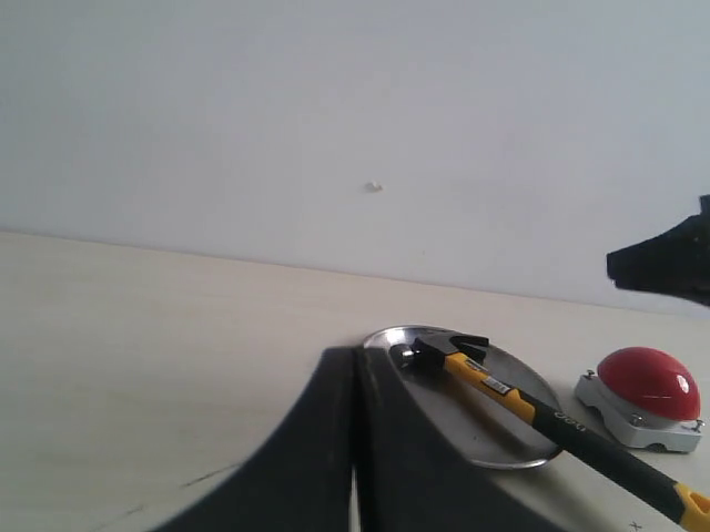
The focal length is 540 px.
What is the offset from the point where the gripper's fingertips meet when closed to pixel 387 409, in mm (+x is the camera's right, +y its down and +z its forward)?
(4, -5, -31)

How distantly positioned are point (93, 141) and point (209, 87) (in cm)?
14.3

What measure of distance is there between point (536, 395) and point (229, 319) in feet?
1.020

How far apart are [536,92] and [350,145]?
23.5 cm

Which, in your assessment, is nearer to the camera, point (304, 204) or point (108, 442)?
point (108, 442)

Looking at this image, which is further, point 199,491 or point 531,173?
point 531,173

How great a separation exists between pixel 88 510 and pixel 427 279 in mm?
509

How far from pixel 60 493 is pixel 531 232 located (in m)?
0.612

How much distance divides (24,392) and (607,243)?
2.326 feet

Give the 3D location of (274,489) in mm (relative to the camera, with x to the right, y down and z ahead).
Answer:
(-9, 30, 67)

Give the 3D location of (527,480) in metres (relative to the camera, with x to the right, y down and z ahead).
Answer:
(0.135, 0.186, 0.428)

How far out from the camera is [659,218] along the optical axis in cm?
76.7

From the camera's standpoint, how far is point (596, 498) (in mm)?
426

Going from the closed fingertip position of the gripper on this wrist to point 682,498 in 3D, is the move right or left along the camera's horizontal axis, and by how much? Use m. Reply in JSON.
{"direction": "right", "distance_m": 0.188}

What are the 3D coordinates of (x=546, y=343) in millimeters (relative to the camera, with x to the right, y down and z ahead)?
(232, 122, 659)

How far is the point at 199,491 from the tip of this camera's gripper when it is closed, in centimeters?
29.0

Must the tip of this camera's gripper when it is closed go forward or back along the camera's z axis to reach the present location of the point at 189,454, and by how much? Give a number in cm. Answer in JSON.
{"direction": "forward", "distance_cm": 26.3}

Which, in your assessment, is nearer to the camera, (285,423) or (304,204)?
(285,423)

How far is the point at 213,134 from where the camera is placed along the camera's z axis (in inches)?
24.84

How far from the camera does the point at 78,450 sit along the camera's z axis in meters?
0.368

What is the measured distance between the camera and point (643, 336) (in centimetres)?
74.0

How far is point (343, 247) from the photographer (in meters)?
0.713

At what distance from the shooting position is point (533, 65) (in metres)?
0.652

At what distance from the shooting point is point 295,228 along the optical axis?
69.3 centimetres

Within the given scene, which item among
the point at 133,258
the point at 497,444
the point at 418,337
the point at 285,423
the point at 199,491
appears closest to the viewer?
the point at 285,423

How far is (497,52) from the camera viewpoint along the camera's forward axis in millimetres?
639

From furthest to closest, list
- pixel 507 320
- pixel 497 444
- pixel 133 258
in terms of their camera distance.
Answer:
pixel 507 320
pixel 133 258
pixel 497 444
